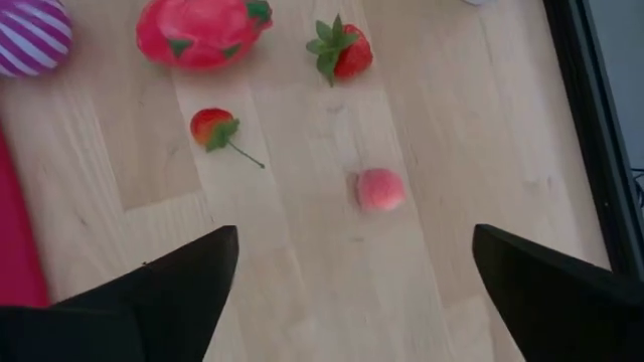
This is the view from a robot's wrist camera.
**my fingertips and the little peach, less than 3 inches apart?
(A) Yes
(B) No**
B

**The big pink fruit left of the gripper?
(A) No
(B) Yes**
B

**Work out how the tool tip must move in its own frame to touch the stem.
(A) 2.3 inches right, 0.1 inches up, 3.8 inches forward
(B) 2.3 inches left, 0.1 inches up, 3.8 inches forward**
B

**Which vertical adjustment, up or down in the camera picture, aims the jaws straight at the big pink fruit?
(A) down
(B) up**
B

**What is the projected distance from the fingertips to the big pink fruit along the approach direction?
(A) 3.8 inches
(B) 7.5 inches**
A

**vertical offset of the strawberry from the tool axis in the tool frame?
(A) 2.4 inches down
(B) 2.4 inches up**
B

**Would moving the gripper 8 inches in its pointing direction leave it still before the strawberry?
(A) No
(B) Yes**
A

